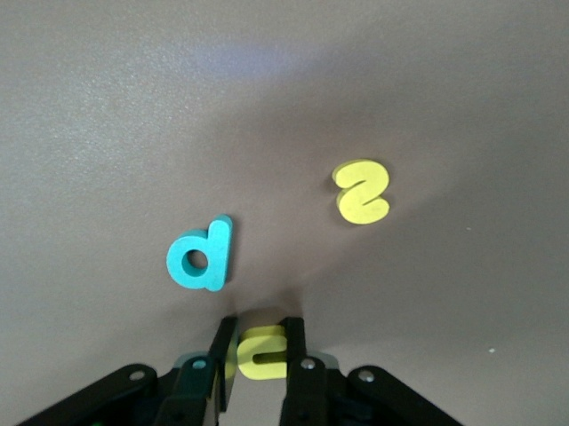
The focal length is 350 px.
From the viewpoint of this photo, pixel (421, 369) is 16.3 cm away.
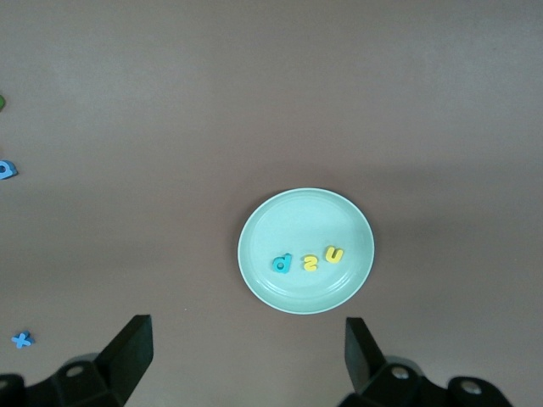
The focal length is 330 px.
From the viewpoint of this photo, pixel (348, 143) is 46.0 cm away.
